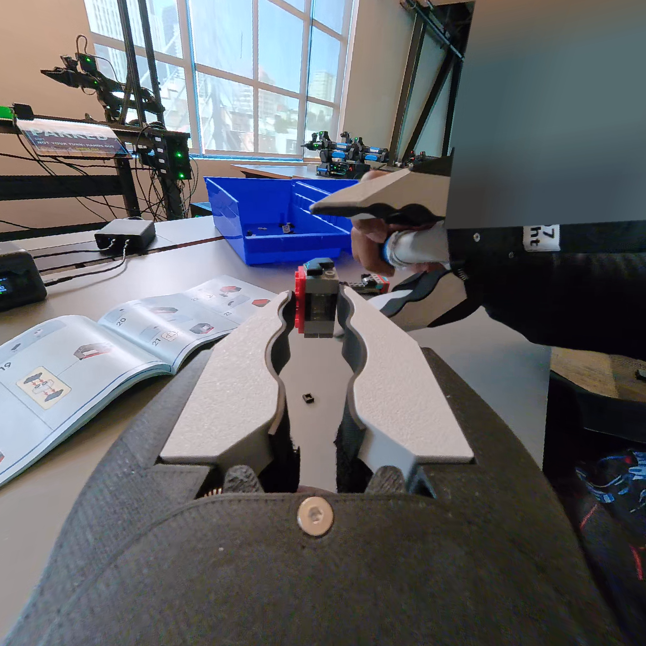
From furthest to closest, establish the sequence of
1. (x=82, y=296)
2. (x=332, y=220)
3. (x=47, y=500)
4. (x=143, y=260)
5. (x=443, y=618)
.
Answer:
(x=332, y=220)
(x=143, y=260)
(x=82, y=296)
(x=47, y=500)
(x=443, y=618)

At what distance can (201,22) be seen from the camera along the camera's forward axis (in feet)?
7.843

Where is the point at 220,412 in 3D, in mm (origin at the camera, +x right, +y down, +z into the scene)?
(-27, 23, 73)

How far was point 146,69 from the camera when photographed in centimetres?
214.1

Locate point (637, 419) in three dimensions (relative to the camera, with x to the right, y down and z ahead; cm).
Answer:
(25.1, 7.7, 24.0)

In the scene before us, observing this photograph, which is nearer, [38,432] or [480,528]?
[480,528]

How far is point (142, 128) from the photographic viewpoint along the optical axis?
1.326 meters

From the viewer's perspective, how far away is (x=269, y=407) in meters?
0.074

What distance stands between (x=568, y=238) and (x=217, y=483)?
22.8 cm

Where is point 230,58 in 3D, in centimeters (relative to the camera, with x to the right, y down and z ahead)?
(-88.3, -250.1, 269.1)

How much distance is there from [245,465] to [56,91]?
2.827 metres

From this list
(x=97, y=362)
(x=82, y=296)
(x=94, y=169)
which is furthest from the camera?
(x=94, y=169)

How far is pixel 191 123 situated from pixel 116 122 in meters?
1.349

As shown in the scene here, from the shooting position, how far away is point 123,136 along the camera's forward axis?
4.235 ft

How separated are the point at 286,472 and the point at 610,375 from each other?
6.960ft

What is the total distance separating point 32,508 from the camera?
0.159 meters

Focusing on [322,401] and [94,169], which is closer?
[322,401]

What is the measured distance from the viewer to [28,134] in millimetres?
998

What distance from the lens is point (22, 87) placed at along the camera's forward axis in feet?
5.439

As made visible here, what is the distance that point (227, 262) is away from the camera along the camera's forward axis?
49.4cm

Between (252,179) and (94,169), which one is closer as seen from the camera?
(252,179)

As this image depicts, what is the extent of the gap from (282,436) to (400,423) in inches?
6.12

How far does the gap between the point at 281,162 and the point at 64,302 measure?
3731 mm
